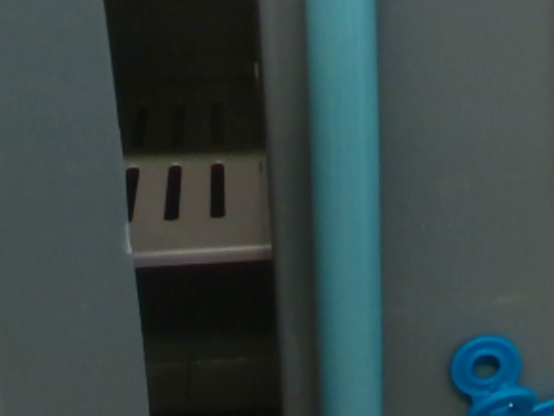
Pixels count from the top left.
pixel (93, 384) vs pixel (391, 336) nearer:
Pixel (93, 384).
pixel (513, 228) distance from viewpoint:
14in.
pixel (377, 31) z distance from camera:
13in.
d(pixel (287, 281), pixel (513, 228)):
3in.
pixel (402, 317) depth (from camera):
14in.
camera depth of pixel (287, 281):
14in.
